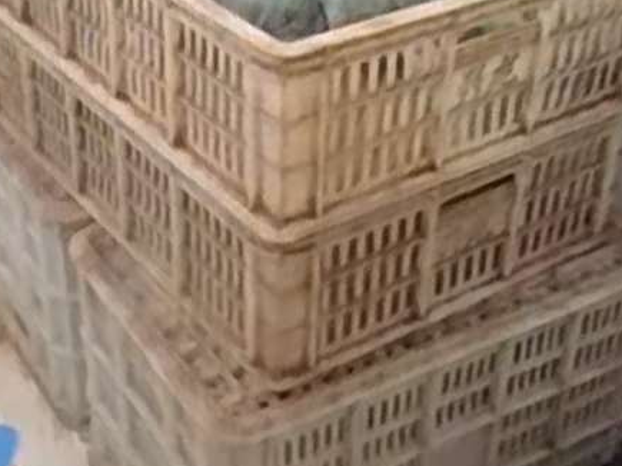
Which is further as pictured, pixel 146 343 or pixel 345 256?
pixel 146 343

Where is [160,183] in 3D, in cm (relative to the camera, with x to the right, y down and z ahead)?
(-13.2, -4.3, 99.6)

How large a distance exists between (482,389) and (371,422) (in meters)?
0.129

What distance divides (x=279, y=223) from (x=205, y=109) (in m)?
0.113

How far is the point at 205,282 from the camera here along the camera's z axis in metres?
1.012

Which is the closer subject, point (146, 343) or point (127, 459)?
point (146, 343)

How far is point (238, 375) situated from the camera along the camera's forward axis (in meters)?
0.980

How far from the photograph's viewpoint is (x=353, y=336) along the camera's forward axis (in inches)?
39.06

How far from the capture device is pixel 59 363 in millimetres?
1296

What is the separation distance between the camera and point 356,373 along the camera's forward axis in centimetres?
100.5

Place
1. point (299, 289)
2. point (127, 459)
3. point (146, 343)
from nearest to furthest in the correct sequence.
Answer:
1. point (299, 289)
2. point (146, 343)
3. point (127, 459)

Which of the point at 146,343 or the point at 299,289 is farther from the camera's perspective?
the point at 146,343

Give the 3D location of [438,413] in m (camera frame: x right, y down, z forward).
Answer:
(0.116, 0.166, 1.073)

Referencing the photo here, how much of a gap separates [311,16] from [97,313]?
0.369 m

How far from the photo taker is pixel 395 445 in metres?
1.063

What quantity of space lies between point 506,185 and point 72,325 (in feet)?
1.657

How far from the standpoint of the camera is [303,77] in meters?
0.806

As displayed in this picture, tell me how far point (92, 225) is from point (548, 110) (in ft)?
1.527

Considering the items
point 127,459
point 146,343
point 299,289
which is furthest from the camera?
point 127,459

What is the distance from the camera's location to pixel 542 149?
3.379 ft

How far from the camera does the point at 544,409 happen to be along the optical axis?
115.4 centimetres

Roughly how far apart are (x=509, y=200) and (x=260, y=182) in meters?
0.280

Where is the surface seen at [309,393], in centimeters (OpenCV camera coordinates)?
(-0.2, 13.7, 98.7)
